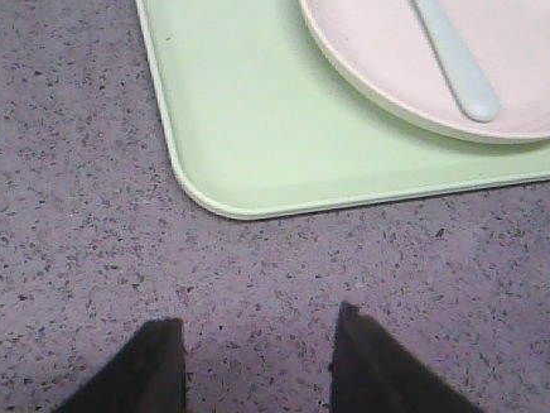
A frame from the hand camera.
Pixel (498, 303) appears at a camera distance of 0.29 meters.
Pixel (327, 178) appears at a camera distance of 0.31 meters.
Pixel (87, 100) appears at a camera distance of 0.30 meters.
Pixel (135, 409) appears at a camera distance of 0.08 meters.
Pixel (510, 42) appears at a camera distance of 0.38 meters.
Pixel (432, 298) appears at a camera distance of 0.29 meters.
